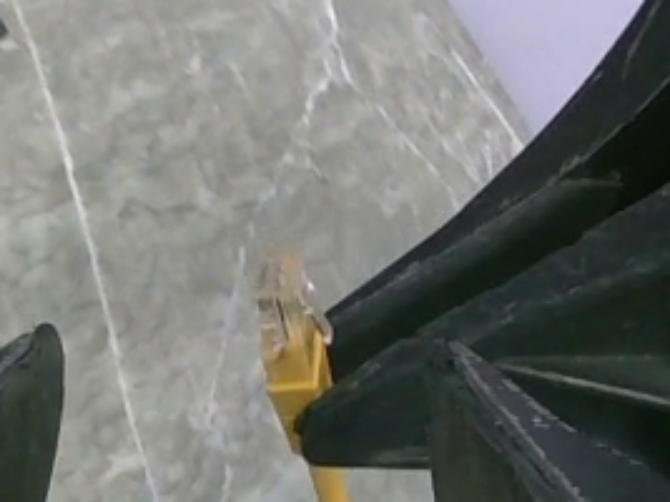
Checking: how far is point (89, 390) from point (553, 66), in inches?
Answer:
18.9
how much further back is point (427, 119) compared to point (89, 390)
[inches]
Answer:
10.5
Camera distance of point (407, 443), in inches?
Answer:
6.9
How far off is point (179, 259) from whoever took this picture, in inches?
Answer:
16.4
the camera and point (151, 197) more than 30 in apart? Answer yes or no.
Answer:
No
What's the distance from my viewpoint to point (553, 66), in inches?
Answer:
28.4
